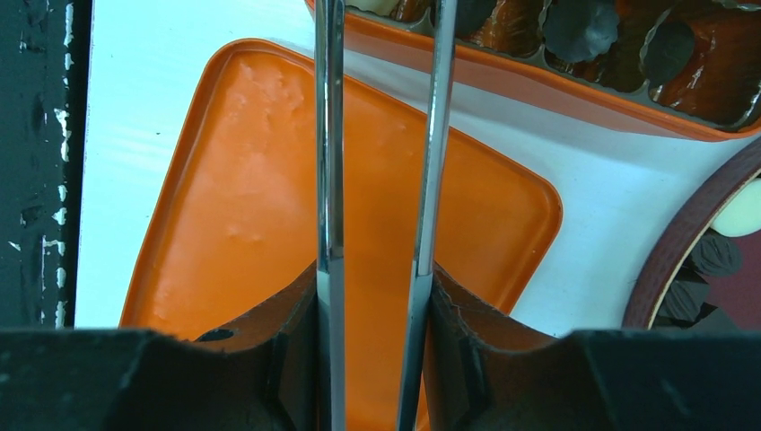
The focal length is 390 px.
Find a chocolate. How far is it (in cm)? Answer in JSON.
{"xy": [714, 258], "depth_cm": 19.9}
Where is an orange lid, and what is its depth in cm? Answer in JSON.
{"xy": [231, 238], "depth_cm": 19.8}
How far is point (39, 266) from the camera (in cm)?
19.7
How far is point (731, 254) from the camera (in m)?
0.199
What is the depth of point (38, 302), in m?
0.202
